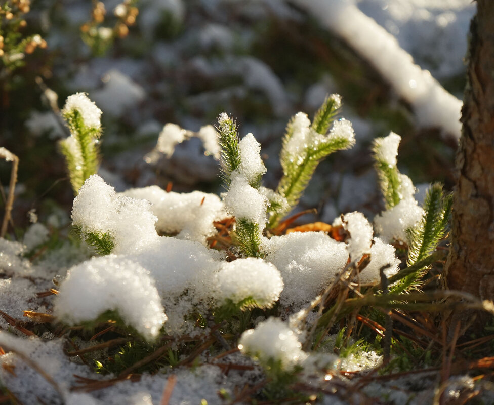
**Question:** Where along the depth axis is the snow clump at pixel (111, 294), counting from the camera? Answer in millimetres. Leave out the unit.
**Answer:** 251

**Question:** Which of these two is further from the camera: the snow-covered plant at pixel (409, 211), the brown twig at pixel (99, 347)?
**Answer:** snow-covered plant

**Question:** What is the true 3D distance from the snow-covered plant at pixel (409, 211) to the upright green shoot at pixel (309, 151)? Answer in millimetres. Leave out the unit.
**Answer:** 59

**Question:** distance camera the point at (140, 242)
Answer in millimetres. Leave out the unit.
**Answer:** 290

